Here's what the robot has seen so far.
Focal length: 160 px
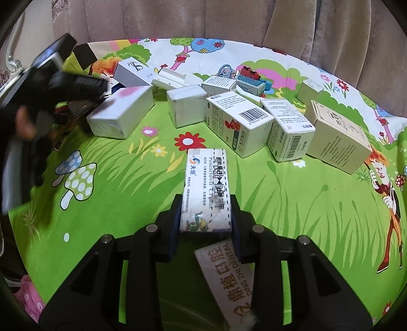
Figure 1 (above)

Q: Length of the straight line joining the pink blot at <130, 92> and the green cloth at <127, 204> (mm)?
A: 165
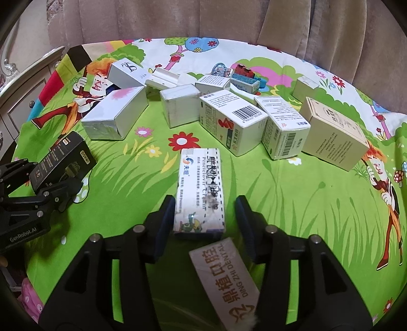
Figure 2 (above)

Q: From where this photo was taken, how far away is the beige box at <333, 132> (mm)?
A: 127
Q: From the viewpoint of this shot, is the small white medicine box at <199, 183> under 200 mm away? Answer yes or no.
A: yes
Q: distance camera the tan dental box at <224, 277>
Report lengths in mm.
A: 81
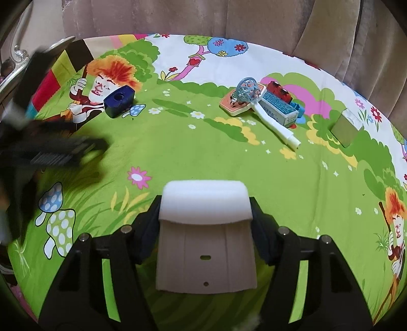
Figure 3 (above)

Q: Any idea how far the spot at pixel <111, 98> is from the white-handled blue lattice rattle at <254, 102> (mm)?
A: 203
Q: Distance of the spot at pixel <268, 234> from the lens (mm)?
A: 75
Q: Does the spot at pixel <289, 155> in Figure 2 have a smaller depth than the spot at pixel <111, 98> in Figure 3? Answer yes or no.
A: yes
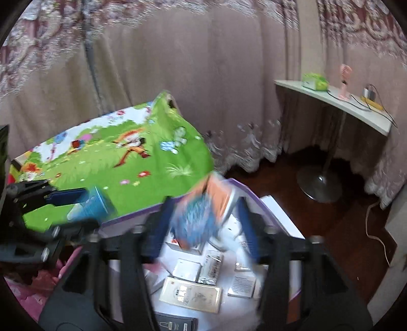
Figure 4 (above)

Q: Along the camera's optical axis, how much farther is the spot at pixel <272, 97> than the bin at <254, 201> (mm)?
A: 563
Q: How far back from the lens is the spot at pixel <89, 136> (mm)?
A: 604
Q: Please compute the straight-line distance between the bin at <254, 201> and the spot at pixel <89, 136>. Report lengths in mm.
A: 759
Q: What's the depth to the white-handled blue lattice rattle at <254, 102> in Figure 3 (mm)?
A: 189
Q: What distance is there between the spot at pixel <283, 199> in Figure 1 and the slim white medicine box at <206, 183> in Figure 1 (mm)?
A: 76
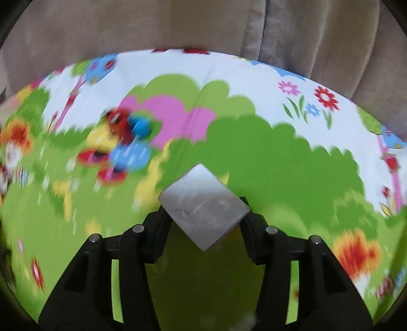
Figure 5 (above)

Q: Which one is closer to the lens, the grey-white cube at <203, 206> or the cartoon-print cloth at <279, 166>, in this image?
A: grey-white cube
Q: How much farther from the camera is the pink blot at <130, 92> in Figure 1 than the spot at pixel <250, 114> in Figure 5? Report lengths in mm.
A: 36
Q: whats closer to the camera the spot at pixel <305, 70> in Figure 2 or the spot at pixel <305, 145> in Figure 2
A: spot at pixel <305, 145> in Figure 2
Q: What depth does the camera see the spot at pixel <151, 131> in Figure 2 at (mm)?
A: 188
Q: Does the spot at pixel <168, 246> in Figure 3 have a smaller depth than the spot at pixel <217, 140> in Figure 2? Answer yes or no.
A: yes
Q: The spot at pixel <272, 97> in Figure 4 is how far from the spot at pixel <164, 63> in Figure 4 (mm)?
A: 634
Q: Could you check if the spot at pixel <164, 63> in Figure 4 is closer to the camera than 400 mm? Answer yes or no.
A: no
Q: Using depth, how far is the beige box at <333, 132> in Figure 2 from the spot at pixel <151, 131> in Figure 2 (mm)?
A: 218
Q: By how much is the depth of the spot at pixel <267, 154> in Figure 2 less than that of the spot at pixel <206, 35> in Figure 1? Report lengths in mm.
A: 200
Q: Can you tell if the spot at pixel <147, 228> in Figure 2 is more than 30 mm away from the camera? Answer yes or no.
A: yes
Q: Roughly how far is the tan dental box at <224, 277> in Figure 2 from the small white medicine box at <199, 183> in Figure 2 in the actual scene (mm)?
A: 72
